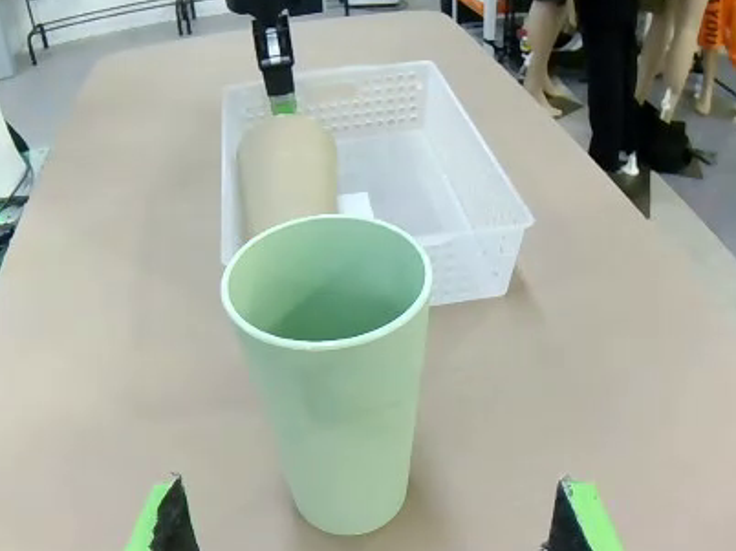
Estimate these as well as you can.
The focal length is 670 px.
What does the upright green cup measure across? Approx. 6.9 cm.
